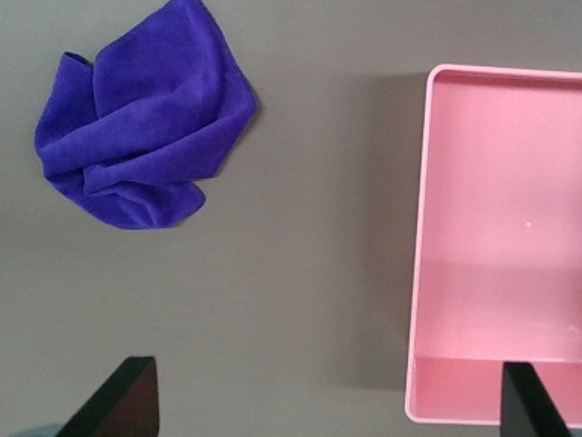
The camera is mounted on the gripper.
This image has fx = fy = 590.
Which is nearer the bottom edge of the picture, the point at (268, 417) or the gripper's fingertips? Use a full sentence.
The point at (268, 417) is nearer the bottom of the picture than the gripper's fingertips.

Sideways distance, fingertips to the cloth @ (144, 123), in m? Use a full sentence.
Measured left/right from the fingertips, the cloth @ (144, 123) sits 0.200 metres to the left.

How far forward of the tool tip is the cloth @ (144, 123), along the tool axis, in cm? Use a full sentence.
The along-axis distance from the fingertips to the cloth @ (144, 123) works out to 39.1 centimetres.

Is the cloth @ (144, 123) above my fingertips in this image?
Yes.

